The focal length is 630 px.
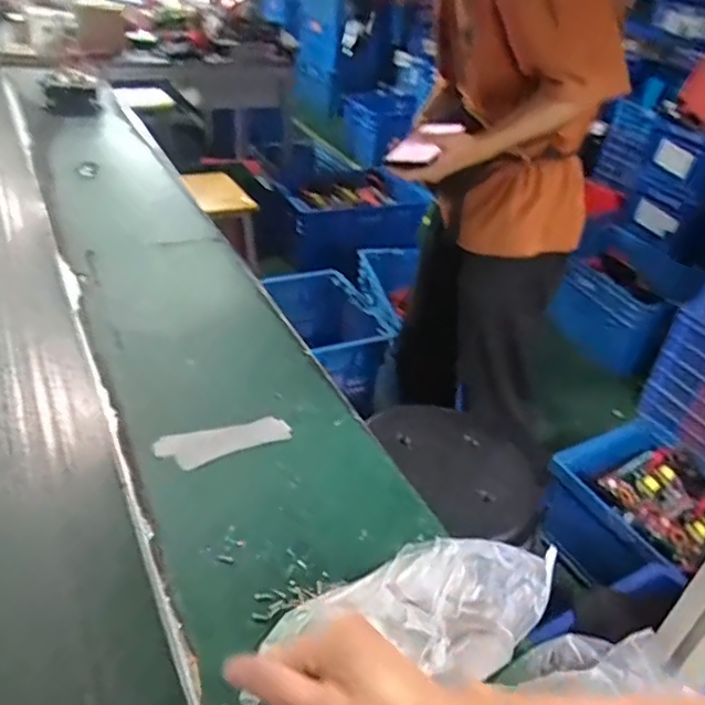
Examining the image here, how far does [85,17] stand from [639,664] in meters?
2.143

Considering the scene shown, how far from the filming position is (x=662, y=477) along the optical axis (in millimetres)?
1506

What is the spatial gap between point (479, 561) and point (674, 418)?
1.633m

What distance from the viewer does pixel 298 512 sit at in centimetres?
67.4

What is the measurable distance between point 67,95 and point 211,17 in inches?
32.75

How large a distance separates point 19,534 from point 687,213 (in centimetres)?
244.1

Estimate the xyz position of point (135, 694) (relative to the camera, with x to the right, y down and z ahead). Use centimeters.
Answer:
(-17.1, 26.9, 50.0)

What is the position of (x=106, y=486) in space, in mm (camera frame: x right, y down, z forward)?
(-258, 141, 665)

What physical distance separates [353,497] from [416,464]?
0.480 metres

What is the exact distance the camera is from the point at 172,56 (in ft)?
7.101

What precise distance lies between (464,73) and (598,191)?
1.798 meters

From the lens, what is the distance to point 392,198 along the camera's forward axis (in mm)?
2471

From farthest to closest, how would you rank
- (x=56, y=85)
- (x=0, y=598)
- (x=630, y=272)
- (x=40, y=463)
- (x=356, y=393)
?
(x=630, y=272)
(x=356, y=393)
(x=56, y=85)
(x=40, y=463)
(x=0, y=598)

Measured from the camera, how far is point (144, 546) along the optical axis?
2.006 ft

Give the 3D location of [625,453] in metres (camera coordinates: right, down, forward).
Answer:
(0.699, 0.259, 1.623)

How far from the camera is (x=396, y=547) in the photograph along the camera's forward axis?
2.128 feet

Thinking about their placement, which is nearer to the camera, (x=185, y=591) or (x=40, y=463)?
(x=185, y=591)

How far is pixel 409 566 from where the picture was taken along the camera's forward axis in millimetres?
542

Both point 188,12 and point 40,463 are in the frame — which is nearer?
point 40,463

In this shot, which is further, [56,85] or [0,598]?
[56,85]

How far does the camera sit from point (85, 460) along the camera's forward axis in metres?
0.698

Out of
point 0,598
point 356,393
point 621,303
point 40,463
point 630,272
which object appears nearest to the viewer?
point 0,598

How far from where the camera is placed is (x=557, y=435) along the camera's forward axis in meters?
2.150
